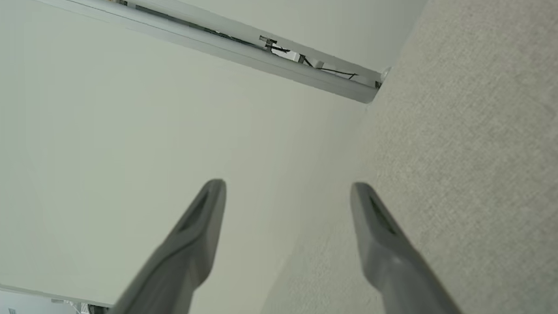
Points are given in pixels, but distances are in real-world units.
How far is the point at [78, 234] from the point at [534, 277]?
=> Around 108.7 centimetres.
Determine whether the point at [296, 277] is positioned farther from the camera than the point at [216, 102].
=> nope
Is the point at [109, 16] or the point at [534, 277] the nearer one?
=> The point at [534, 277], I think.
Need the farther of the point at [174, 312] and the point at [78, 234] from the camera.
=> The point at [78, 234] is the more distant one.
